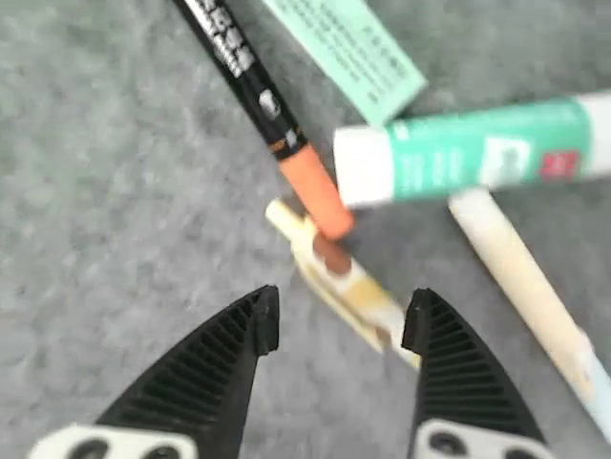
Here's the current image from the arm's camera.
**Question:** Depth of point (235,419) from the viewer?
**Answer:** 0.092 metres.

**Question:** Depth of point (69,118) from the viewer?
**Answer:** 0.120 metres.

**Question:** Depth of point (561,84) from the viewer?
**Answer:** 0.124 metres.

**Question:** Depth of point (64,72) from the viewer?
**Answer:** 0.117 metres.

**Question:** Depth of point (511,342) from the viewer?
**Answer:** 0.151 metres.

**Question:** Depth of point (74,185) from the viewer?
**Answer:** 0.127 metres.

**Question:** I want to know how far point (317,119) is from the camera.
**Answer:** 0.124 metres.

